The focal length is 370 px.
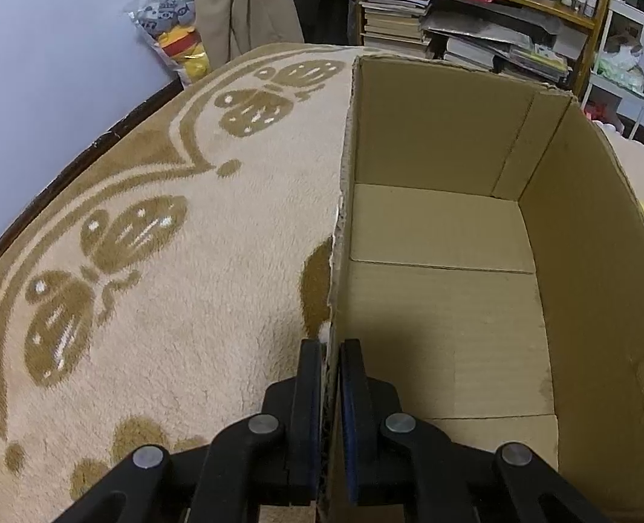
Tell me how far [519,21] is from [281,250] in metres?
1.021

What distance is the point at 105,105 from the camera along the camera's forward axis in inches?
36.81

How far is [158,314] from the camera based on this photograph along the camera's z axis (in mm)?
239

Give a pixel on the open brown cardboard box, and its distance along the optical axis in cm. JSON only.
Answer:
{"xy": [456, 246], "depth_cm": 24.4}

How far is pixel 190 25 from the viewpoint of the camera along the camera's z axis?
0.890 m

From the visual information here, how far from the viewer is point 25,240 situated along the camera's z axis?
0.966 ft

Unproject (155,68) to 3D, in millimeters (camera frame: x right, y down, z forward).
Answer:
(-548, -626, 1013)

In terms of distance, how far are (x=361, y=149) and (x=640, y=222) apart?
17.8cm

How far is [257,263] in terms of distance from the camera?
25.8 centimetres

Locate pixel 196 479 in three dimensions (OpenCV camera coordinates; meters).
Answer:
(-0.026, 0.046, 0.065)

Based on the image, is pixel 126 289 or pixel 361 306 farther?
pixel 126 289

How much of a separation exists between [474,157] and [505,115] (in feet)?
0.133

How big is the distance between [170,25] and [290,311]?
103.8cm

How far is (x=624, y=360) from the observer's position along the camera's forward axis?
0.128 m

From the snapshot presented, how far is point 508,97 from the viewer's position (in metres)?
0.190

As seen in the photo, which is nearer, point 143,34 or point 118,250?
point 118,250

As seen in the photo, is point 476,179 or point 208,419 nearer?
point 208,419

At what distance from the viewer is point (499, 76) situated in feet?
0.593
